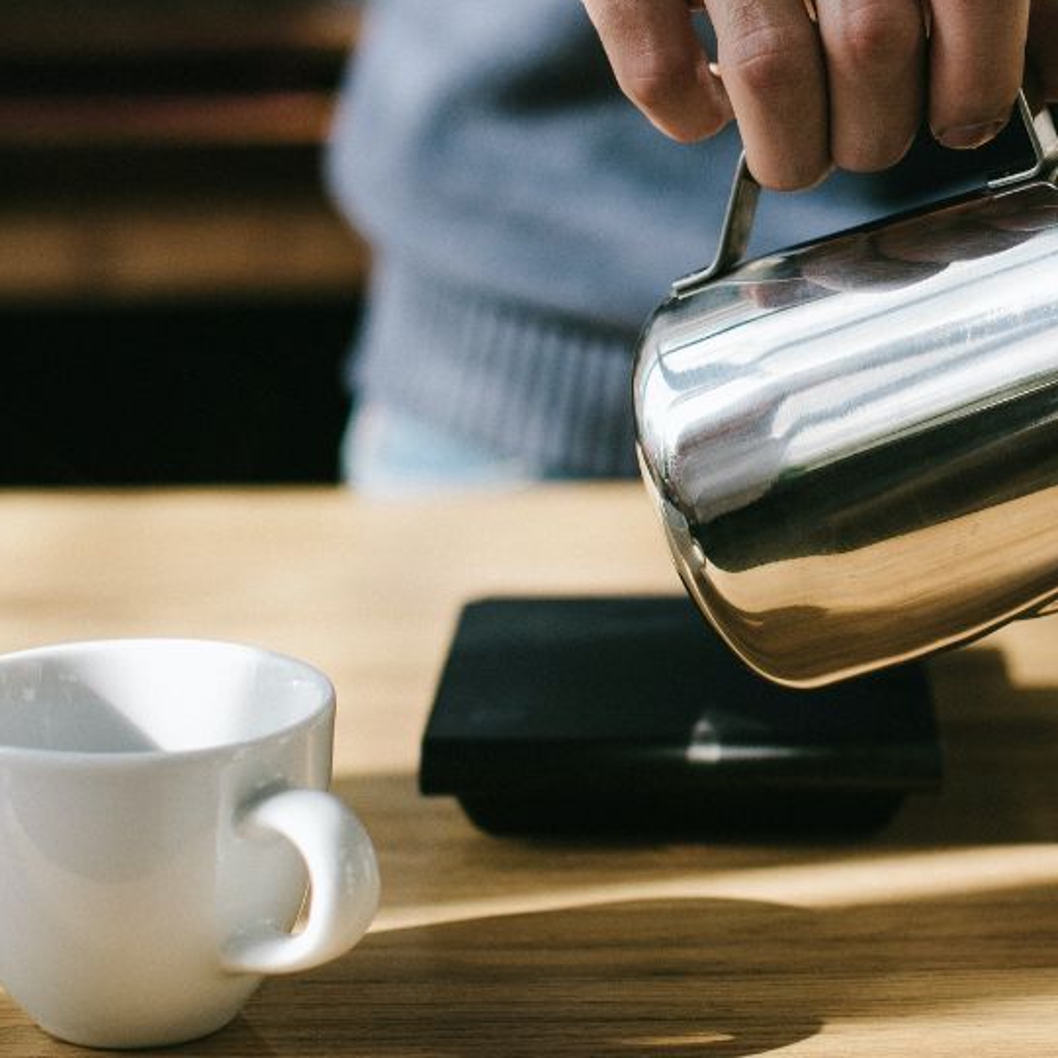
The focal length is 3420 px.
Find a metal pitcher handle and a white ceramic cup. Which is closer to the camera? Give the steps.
Metal pitcher handle: pixel (753, 190), depth ≈ 74.3 cm
White ceramic cup: pixel (141, 832), depth ≈ 66.5 cm
Comparison: 66.5 < 74.3
Answer: white ceramic cup
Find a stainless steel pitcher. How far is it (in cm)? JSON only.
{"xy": [945, 417], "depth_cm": 70.5}
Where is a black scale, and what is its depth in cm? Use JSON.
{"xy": [660, 730], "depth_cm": 78.3}
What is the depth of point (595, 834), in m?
0.789
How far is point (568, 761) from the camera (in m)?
0.772
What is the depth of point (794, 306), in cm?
72.3
